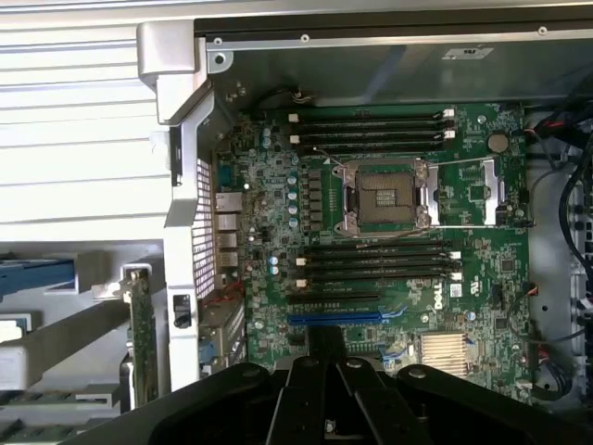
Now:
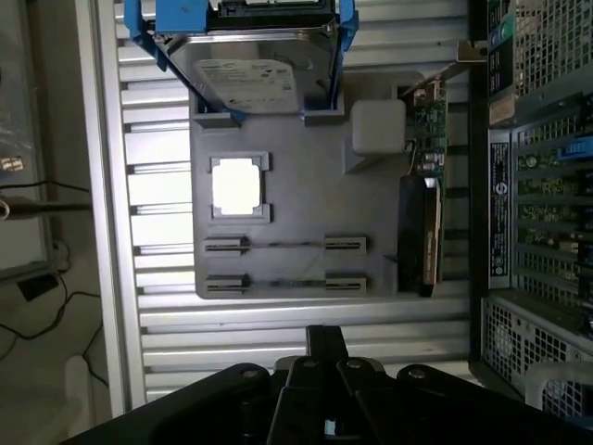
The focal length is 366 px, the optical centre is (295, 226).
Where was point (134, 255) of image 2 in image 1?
out of view
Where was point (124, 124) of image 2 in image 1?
out of view
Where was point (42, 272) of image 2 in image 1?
out of view
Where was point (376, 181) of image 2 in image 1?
hidden
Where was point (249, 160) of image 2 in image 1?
[14, 322]
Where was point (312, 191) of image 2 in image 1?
hidden
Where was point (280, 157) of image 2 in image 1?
[47, 315]
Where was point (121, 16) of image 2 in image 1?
out of view
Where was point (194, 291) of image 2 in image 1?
out of view
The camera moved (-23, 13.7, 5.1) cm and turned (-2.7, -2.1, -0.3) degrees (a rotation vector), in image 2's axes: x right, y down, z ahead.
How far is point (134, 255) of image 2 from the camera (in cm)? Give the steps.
Match in image 1: out of view, so can't triangulate
Depth: about 36.1 cm
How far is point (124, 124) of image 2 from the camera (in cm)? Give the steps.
Match in image 1: out of view, so can't triangulate
Depth: about 35.3 cm
